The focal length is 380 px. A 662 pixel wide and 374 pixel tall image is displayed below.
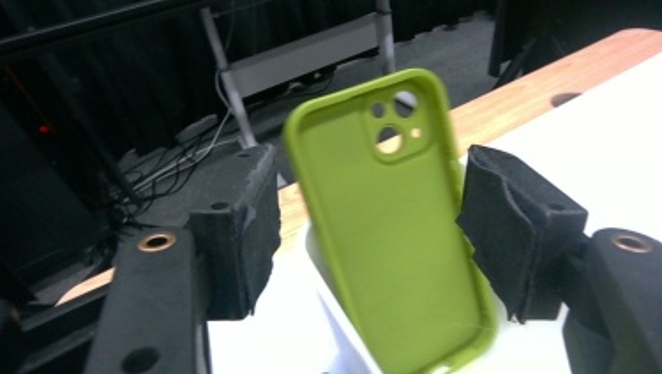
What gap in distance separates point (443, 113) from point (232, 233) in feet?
0.422

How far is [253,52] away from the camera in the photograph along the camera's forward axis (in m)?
1.783

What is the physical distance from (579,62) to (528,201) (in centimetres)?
53.2

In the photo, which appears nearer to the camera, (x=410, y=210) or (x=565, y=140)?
(x=410, y=210)

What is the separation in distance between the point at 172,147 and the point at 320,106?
6.190 ft

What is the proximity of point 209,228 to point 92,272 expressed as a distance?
4.806 ft

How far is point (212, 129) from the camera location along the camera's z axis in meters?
1.923

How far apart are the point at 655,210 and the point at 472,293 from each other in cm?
17.0

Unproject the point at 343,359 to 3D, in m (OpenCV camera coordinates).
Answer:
(0.007, 0.099, 0.218)

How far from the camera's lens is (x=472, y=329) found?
20.5 cm

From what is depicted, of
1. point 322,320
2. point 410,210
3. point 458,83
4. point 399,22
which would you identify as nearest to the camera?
point 410,210

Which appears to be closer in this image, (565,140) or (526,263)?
(526,263)

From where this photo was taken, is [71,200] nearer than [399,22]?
Yes

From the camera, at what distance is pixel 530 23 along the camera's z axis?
1.354 meters

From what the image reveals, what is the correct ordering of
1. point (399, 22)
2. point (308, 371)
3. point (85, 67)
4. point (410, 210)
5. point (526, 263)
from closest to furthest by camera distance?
point (526, 263) → point (410, 210) → point (308, 371) → point (85, 67) → point (399, 22)

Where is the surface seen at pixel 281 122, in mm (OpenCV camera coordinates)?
(-237, -311, 1859)

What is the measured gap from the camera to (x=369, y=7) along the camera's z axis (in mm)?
2032

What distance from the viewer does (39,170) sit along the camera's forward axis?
1.112m

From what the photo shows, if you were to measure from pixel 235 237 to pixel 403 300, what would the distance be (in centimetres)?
13.5

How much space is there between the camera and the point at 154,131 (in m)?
1.839

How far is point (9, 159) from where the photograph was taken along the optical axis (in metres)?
1.064

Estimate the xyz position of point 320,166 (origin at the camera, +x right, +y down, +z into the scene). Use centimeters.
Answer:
(-0.4, -0.9, 16.7)

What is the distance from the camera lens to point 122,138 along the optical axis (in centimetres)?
176.0
